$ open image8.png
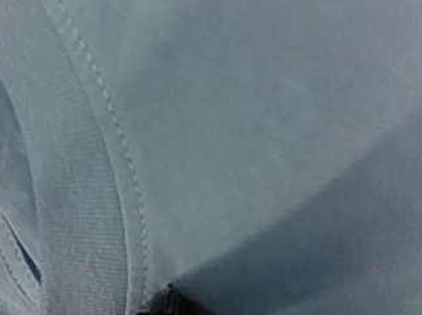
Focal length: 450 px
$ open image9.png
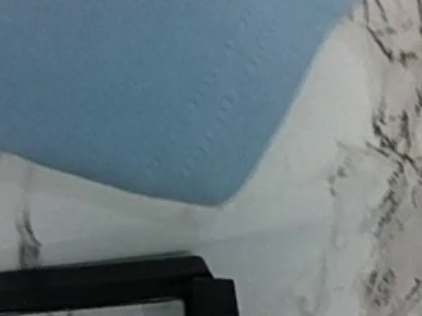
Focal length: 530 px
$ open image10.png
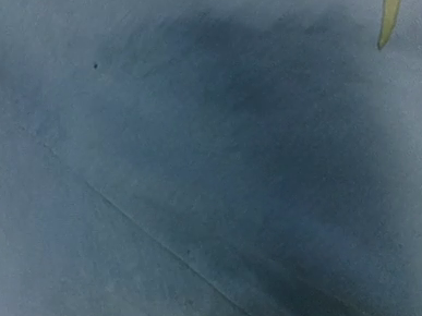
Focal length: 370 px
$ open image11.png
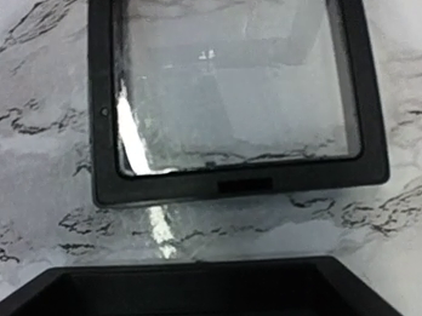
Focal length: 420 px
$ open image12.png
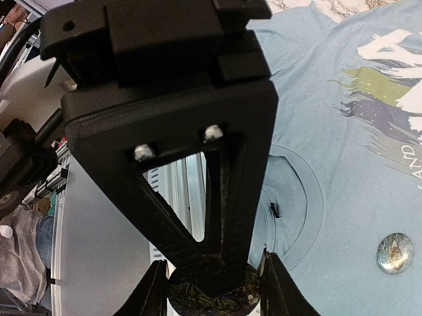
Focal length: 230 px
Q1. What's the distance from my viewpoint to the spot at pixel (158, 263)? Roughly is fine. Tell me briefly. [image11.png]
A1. 101 millimetres, roughly.

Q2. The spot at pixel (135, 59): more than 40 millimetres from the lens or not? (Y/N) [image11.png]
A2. Y

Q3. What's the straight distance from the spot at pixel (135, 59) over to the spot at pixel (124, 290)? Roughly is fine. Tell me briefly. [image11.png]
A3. Looks like 58 millimetres.

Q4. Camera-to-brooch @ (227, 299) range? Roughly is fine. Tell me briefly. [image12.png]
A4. 87 millimetres, roughly.

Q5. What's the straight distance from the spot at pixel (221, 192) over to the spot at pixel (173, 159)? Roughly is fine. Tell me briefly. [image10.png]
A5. Somewhere around 14 millimetres.

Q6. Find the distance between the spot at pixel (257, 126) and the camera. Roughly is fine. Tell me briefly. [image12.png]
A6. Looks like 67 millimetres.

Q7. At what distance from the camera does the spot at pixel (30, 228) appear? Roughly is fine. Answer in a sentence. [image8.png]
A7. It's about 103 millimetres away.

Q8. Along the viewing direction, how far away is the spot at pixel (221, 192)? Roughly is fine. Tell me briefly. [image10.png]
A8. Around 85 millimetres.

